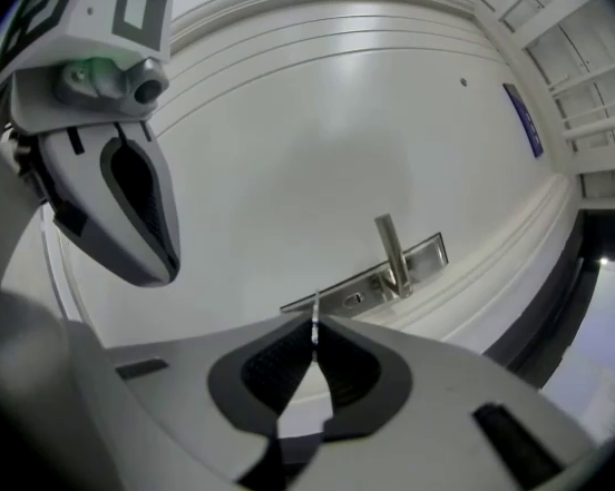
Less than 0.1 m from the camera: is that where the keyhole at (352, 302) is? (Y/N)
N.
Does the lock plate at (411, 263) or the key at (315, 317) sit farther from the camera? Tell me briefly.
The lock plate is further.
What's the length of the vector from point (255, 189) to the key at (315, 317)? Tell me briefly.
roughly 0.234 m
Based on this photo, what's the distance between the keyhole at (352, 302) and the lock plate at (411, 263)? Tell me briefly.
approx 0.128 m
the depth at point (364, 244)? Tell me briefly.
Roughly 0.280 m.
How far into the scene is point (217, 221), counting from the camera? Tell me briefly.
The camera is 0.278 m from point (217, 221).
